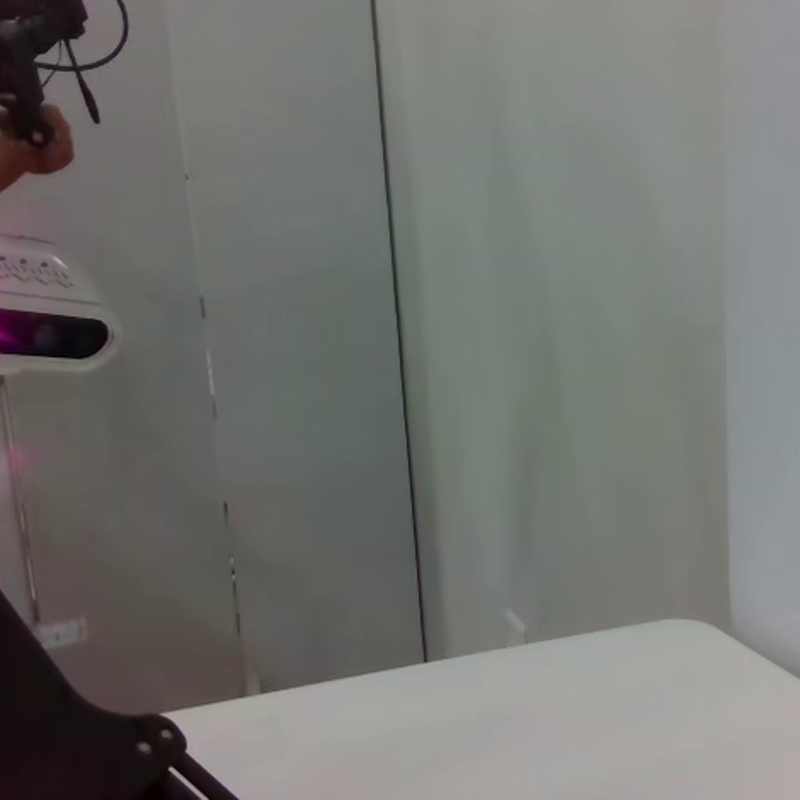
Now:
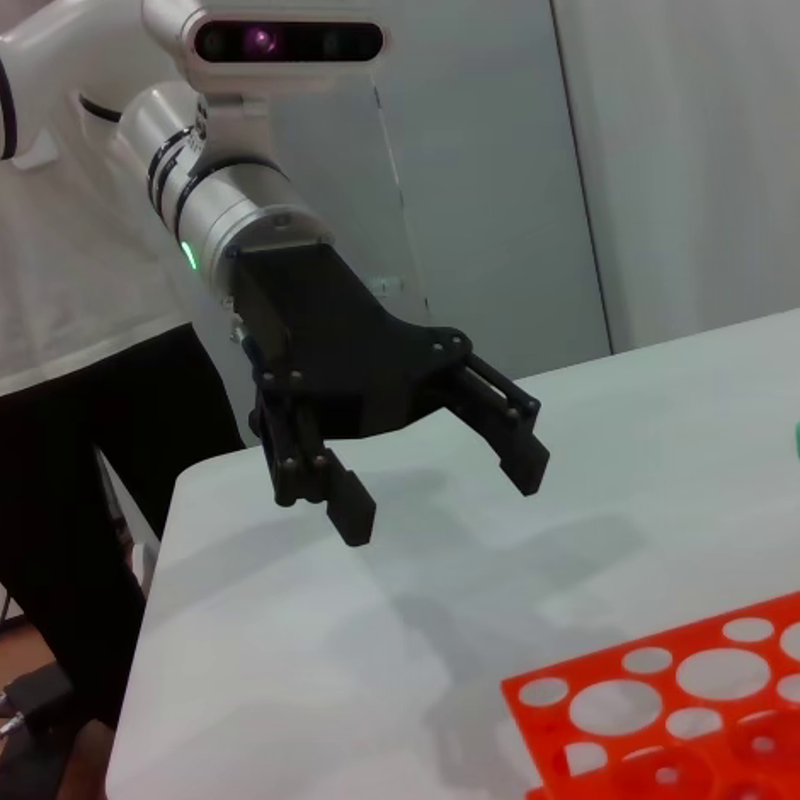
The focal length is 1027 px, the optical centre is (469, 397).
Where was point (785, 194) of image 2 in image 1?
[600, 489]
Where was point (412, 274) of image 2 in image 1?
[213, 504]
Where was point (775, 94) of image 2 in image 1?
[595, 388]
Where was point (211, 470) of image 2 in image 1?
out of view
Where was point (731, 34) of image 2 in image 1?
[556, 321]
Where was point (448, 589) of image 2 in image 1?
out of view
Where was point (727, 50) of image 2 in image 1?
[552, 334]
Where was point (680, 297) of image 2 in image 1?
[491, 567]
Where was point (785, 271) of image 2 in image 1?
[597, 567]
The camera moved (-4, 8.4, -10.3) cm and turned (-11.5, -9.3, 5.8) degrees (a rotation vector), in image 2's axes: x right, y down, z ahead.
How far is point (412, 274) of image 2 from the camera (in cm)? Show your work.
In image 1: (213, 504)
Lens distortion: small
Without the rotation = (213, 504) rotated by (11.5, 9.3, -5.8) degrees = (387, 313)
Disparity in y = 313 − 274 = 39 px
Pixels from centre = 313 − 397 = -84 px
Depth = (focal length × move down − pixels from centre × move ahead) / disparity = (1027 × 8.4 − (-84) × (-10.3)) / 39 = (8626.8 − 865.2) / 39 = 7761.6 / 39 = 199.0 cm
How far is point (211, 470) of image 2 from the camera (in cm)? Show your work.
In image 1: out of view, so can't triangulate
Depth by eye ≈ 77.7 cm
